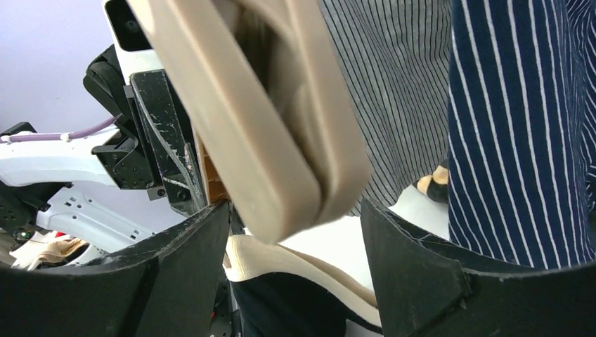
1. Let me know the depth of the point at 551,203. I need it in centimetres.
~15.7 centimetres.
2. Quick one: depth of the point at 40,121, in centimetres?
~64.4 centimetres.
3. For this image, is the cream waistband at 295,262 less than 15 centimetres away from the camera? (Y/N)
N.
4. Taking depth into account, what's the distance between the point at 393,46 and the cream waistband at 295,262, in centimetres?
~20.6 centimetres.
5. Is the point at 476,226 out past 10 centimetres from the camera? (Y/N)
Y.
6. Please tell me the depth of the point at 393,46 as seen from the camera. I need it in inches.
~10.7 inches.
